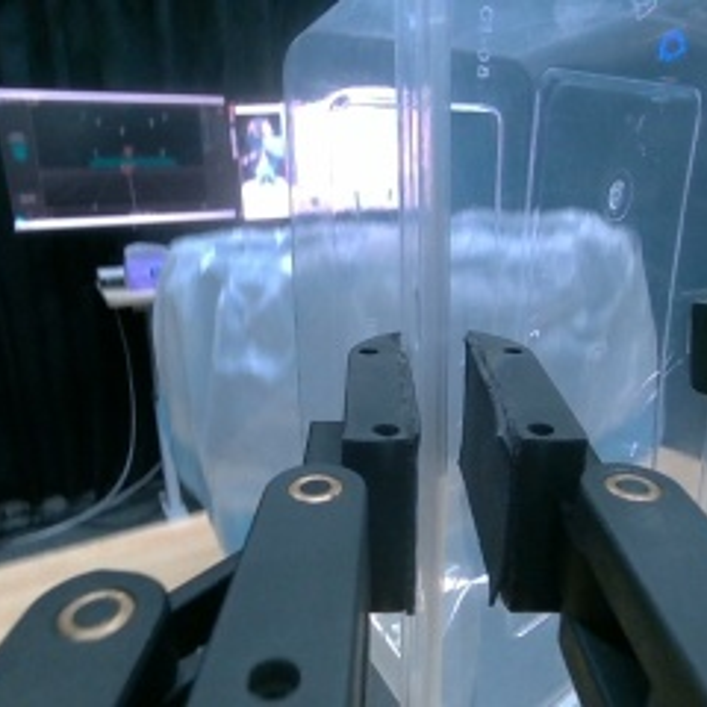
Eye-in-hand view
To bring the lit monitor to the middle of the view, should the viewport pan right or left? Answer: left
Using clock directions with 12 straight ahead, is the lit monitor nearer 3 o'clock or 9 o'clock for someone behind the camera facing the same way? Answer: 9 o'clock
